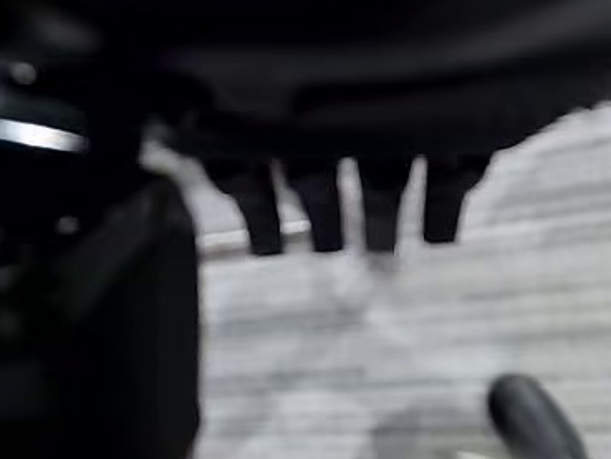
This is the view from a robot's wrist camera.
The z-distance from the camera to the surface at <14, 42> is 6.7 cm.
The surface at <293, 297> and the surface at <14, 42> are 61.6 cm apart.
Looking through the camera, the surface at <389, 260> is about 61.7 cm away.
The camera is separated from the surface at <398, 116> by 7.5 cm.
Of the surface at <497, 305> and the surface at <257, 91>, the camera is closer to the surface at <257, 91>.
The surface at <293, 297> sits 67.3 cm from the camera.
